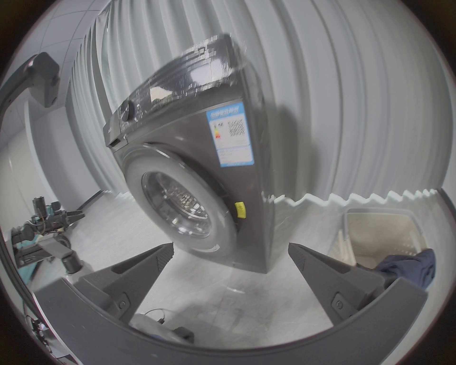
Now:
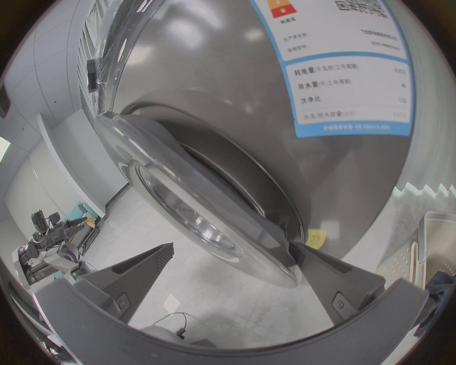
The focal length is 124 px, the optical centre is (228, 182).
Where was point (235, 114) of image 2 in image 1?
[206, 159]
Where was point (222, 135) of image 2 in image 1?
[201, 164]
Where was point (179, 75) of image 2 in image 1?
[189, 143]
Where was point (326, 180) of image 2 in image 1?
[233, 180]
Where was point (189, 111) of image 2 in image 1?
[190, 155]
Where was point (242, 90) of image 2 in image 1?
[208, 154]
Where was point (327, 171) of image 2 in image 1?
[233, 177]
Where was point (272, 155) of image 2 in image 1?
[217, 172]
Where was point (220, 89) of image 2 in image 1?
[202, 152]
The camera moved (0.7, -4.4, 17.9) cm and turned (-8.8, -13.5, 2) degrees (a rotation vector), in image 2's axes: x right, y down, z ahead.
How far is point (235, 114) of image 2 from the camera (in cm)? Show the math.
Same point in image 1: (206, 159)
Lens distortion: too large to triangulate
Depth: about 7.0 cm
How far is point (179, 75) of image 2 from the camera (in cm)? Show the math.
Same point in image 1: (189, 143)
Lens distortion: too large to triangulate
Depth: about 6.4 cm
